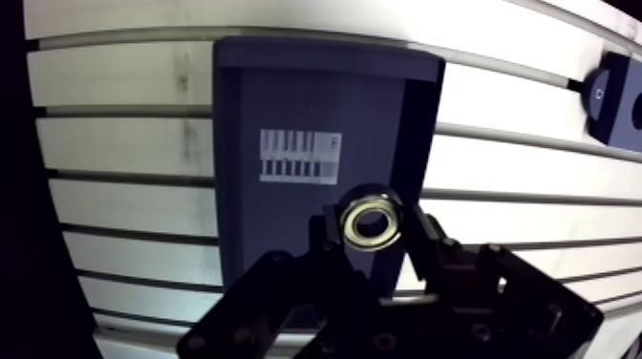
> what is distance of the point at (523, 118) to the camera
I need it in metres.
0.232
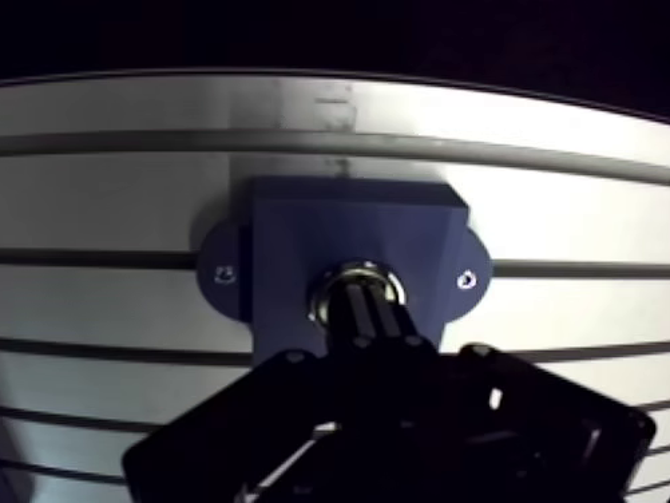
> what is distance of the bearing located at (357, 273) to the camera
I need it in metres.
0.176
